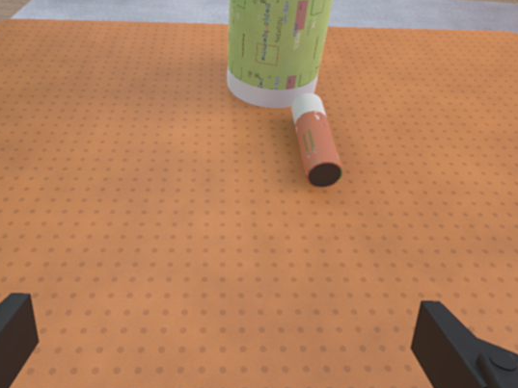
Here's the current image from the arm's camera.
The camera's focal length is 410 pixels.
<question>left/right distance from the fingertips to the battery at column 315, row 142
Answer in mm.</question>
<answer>51 to the right</answer>
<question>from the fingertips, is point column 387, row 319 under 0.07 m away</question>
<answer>no</answer>
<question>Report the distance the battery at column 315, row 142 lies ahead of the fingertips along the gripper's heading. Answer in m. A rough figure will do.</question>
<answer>0.15</answer>
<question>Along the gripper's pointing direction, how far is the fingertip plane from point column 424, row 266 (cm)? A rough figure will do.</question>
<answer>9</answer>
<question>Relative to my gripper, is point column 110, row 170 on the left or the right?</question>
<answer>left</answer>
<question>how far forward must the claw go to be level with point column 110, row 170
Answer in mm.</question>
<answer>151</answer>
